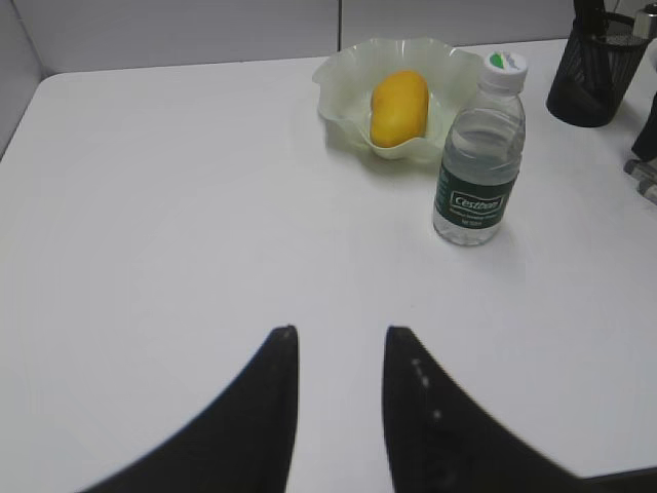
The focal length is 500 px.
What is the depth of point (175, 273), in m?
0.435
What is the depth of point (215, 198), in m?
0.498
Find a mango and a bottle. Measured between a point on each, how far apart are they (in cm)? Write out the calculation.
Mango: at (400, 100), depth ≈ 52.7 cm
Bottle: at (482, 153), depth ≈ 38.6 cm
Difference across the image ≈ 8.8 cm
Depth difference = 52.7 - 38.6 = 14.1 cm
Straight-line distance = √(difference across the image² + depth difference²) = √(8.8² + 14.1²) = 16.6 cm
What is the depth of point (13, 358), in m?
0.381
